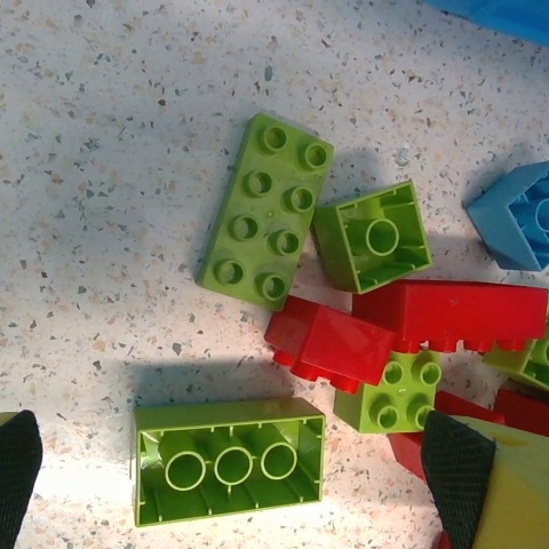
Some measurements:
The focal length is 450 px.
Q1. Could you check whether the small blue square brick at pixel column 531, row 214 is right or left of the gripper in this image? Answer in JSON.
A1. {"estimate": "right"}

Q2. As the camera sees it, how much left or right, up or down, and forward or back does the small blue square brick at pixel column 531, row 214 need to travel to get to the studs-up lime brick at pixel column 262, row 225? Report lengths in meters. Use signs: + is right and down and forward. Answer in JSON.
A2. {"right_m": -0.106, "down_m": 0.006, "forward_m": -0.016}

